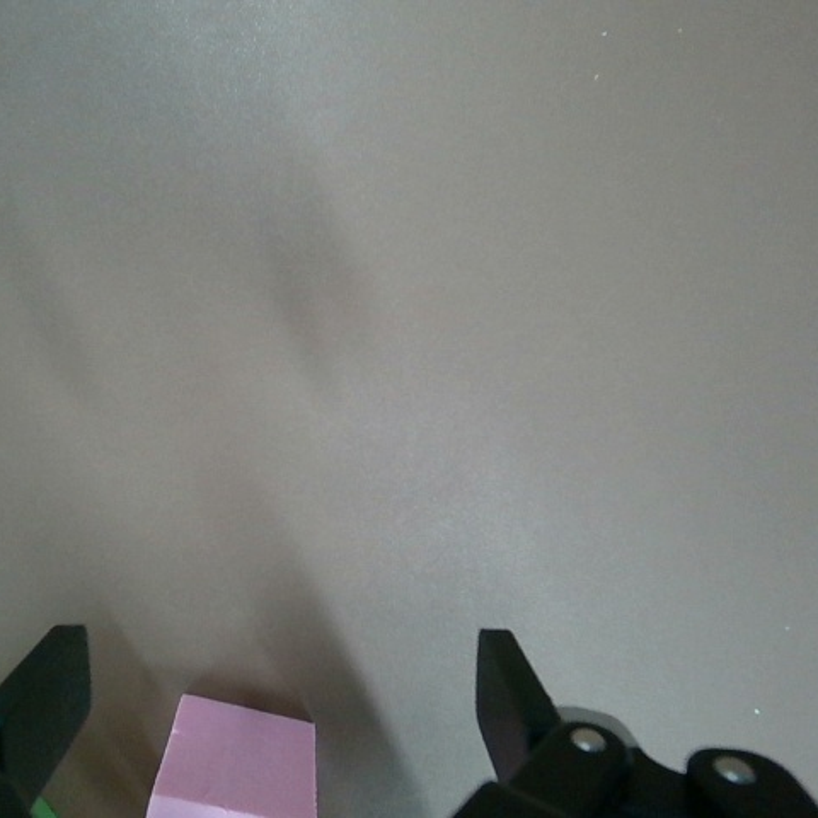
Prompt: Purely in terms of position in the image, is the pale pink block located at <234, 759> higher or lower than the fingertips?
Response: lower

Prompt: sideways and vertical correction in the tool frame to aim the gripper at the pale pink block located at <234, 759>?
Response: left: 2.6 centimeters, then down: 8.4 centimeters

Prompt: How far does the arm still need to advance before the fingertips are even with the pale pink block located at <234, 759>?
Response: 9.2 centimeters

